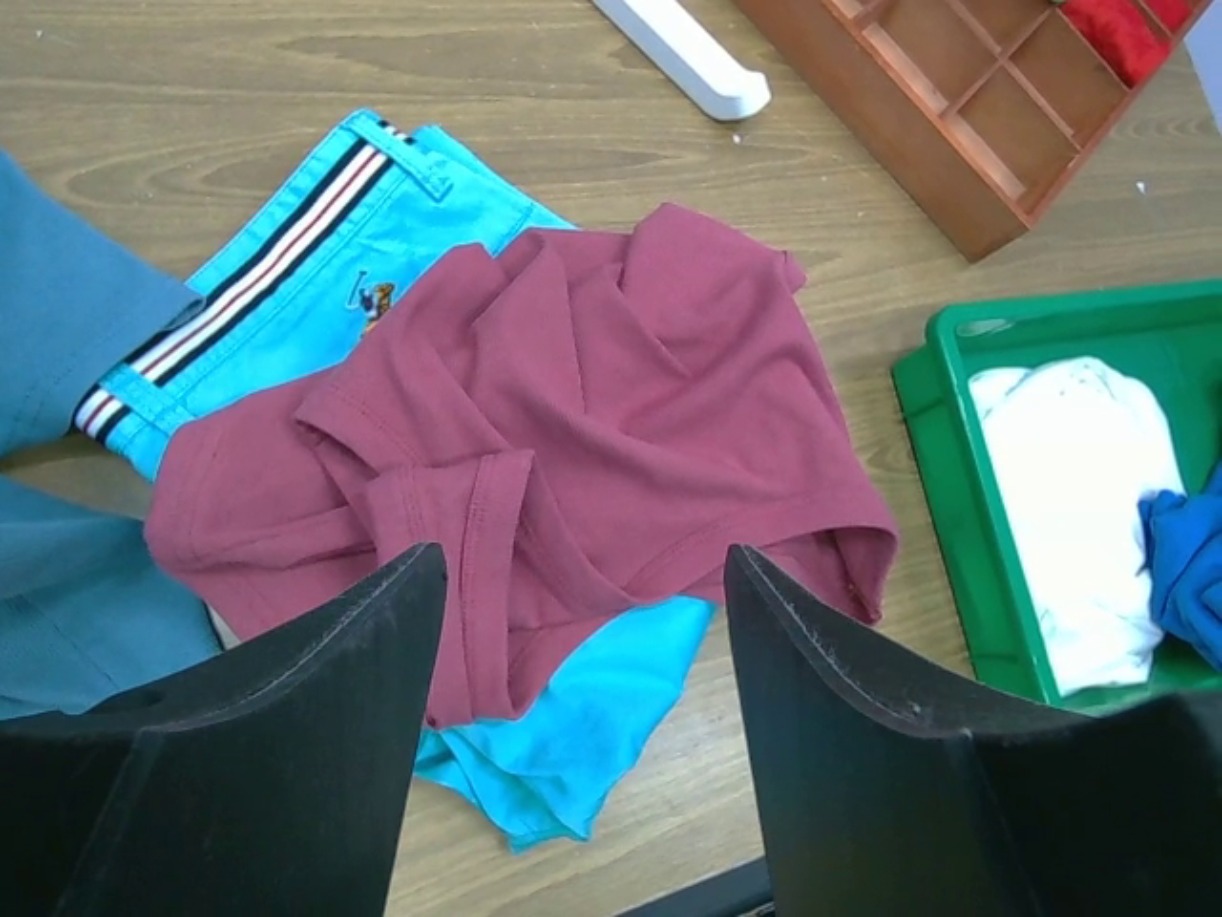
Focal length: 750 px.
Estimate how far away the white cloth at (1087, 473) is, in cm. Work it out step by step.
Actual size ≈ 20.4 cm
Opposite edges: (1055, 363), (1147, 676)
Size in the image = sqrt((1147 - 1055)^2 + (676 - 363)^2) = 326 px
Distance from the camera = focal length * actual size / size in the image = 750 * 20.4 / 326 = 46.9 cm
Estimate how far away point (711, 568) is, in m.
0.35
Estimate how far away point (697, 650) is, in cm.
37.0
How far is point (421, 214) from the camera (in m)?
0.36
